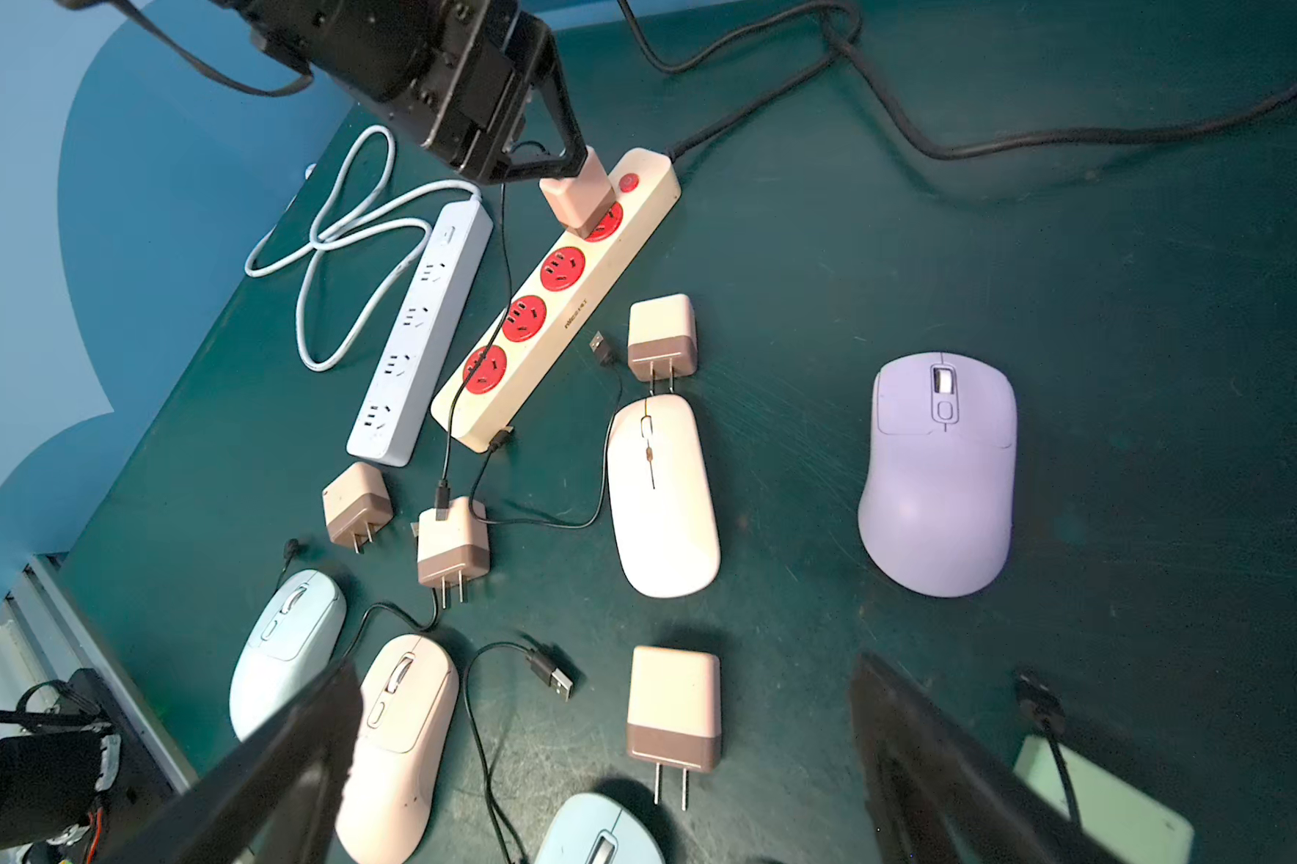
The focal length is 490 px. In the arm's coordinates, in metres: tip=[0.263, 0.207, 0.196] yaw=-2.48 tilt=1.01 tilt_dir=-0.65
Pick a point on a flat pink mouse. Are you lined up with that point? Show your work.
Flat pink mouse: at (662, 496)
Going straight down, the gripper lands at: (734, 705)
Error right in the picture ~ -0.023 m
Error up in the picture ~ 0.097 m
Picture right, in the arm's axes = (cos(yaw), sin(yaw)) = (cos(-2.48), sin(-2.48)) = (-0.789, -0.614)
Picture up, in the arm's axes = (-sin(yaw), cos(yaw)) = (0.614, -0.789)
Move = error right * picture right + error up * picture up = -0.023 * (-0.789, -0.614) + 0.097 * (0.614, -0.789) = (0.078, -0.062) m
New position = tip + move = (0.263, 0.207) + (0.078, -0.062) = (0.341, 0.145) m
Distance to move = sqrt(0.078**2 + (-0.062)**2) = 0.100 m
Lined up (within 0.02 m)? 0.100 >= 0.02, so no
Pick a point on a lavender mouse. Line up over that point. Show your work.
Lavender mouse: at (945, 471)
Going straight down, the gripper lands at: (734, 705)
Error right in the picture ~ 0.109 m
Error up in the picture ~ 0.088 m
Picture right, in the arm's axes = (cos(yaw), sin(yaw)) = (cos(-2.48), sin(-2.48)) = (-0.789, -0.614)
Picture up, in the arm's axes = (-sin(yaw), cos(yaw)) = (0.614, -0.789)
Move = error right * picture right + error up * picture up = 0.109 * (-0.789, -0.614) + 0.088 * (0.614, -0.789) = (-0.032, -0.136) m
New position = tip + move = (0.263, 0.207) + (-0.032, -0.136) = (0.231, 0.071) m
Distance to move = sqrt((-0.032)**2 + (-0.136)**2) = 0.140 m
Lined up before moving (within 0.02 m)? 0.140 >= 0.02, so no
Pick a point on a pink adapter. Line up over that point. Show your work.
Pink adapter: at (577, 198)
Going straight down, the gripper lands at: (734, 705)
Error right in the picture ~ -0.060 m
Error up in the picture ~ 0.290 m
Picture right, in the arm's axes = (cos(yaw), sin(yaw)) = (cos(-2.48), sin(-2.48)) = (-0.789, -0.614)
Picture up, in the arm's axes = (-sin(yaw), cos(yaw)) = (0.614, -0.789)
Move = error right * picture right + error up * picture up = -0.060 * (-0.789, -0.614) + 0.290 * (0.614, -0.789) = (0.225, -0.192) m
New position = tip + move = (0.263, 0.207) + (0.225, -0.192) = (0.488, 0.015) m
Distance to move = sqrt(0.225**2 + (-0.192)**2) = 0.296 m
Lined up before moving (within 0.02 m)? 0.296 >= 0.02, so no
